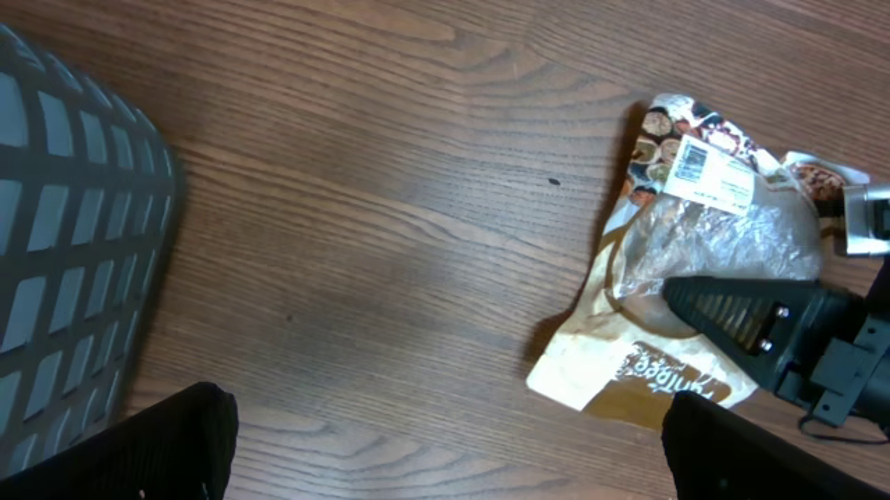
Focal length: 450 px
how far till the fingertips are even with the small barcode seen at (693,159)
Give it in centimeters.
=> Approx. 21.5 centimeters.
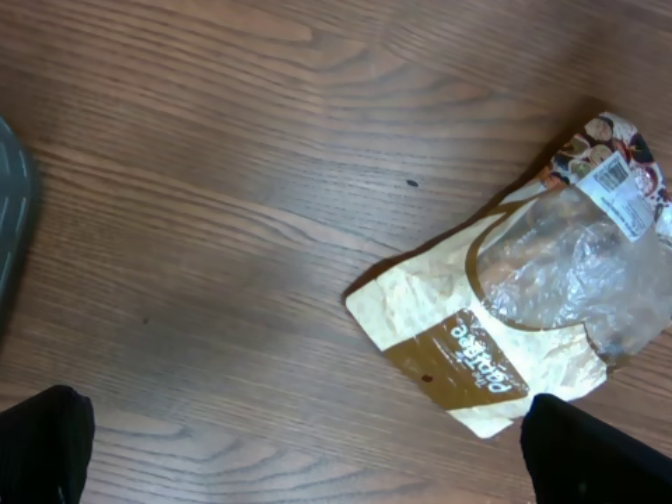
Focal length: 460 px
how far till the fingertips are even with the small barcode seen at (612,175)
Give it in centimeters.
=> Approx. 21.0 centimeters.
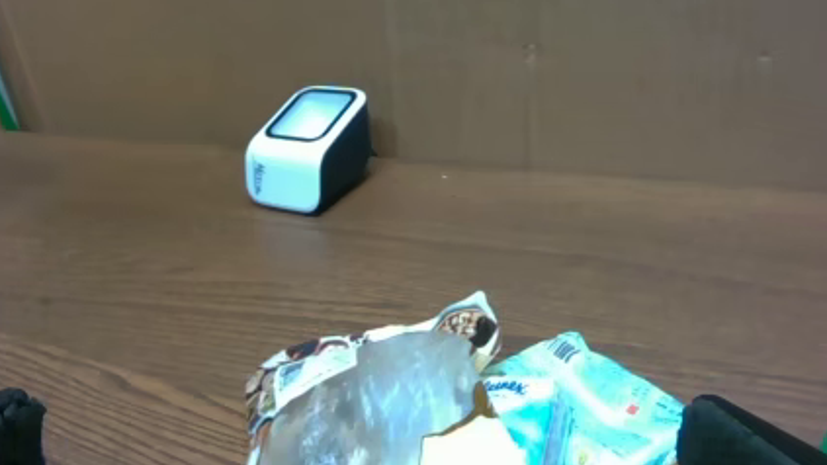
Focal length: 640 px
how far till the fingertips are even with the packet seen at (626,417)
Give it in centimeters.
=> Approx. 16.0 centimeters.
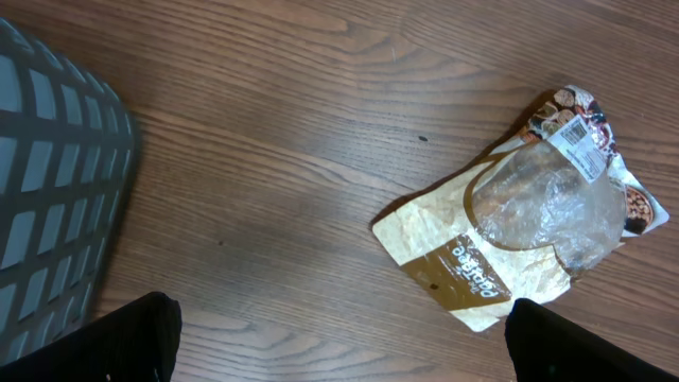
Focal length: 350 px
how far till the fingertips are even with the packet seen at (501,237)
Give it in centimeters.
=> Approx. 16.4 centimeters.
